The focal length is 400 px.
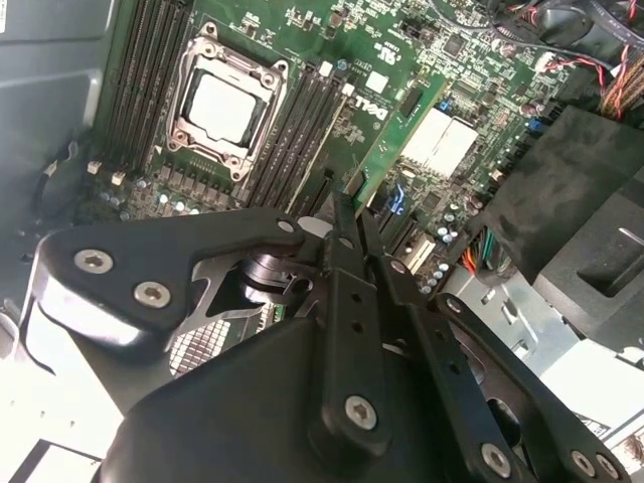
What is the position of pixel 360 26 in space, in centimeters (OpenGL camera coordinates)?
(2.8, 14.7, -27.6)

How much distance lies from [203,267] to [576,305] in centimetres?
20.4

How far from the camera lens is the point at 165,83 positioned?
0.30 m

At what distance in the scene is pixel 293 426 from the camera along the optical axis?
2.61 inches

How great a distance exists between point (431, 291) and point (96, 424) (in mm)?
332

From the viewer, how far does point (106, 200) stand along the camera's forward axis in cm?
34.8

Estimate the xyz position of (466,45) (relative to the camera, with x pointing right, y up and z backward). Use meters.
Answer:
(0.102, 0.135, -0.277)

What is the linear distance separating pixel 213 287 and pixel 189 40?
245 millimetres

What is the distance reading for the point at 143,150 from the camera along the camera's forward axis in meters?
0.32

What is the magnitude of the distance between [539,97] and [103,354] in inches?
12.68

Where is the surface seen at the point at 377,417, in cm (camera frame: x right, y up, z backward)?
(1.0, -3.0, -6.6)

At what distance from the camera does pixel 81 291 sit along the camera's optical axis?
0.222 feet

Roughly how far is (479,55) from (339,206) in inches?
8.02

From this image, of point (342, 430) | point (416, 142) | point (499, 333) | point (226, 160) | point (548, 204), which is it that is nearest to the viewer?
point (342, 430)

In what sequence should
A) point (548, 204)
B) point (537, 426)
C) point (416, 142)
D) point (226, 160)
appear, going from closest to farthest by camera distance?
point (537, 426)
point (548, 204)
point (416, 142)
point (226, 160)

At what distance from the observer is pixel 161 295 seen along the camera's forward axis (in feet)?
0.25

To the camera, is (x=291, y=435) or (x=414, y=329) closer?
(x=291, y=435)

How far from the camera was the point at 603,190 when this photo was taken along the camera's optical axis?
8.28 inches

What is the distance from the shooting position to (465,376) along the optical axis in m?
0.09

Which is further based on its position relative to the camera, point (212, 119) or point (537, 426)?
point (212, 119)

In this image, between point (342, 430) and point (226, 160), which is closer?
point (342, 430)

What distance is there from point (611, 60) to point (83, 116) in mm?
376

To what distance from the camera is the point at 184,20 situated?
0.904 feet
